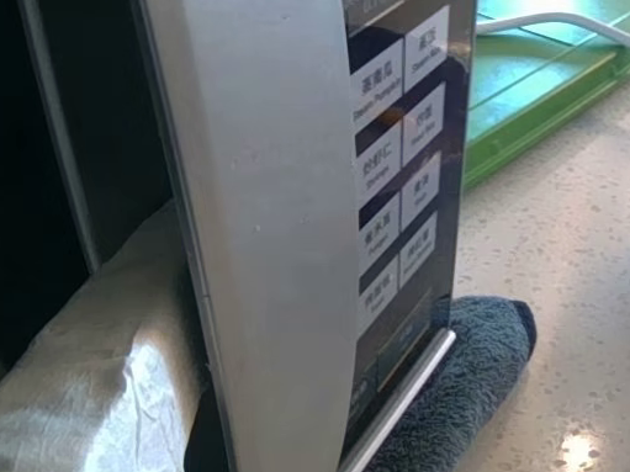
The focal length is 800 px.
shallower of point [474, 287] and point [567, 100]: Point [474, 287]
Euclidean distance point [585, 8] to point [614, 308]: 27 centimeters
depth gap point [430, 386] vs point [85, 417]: 18 centimeters
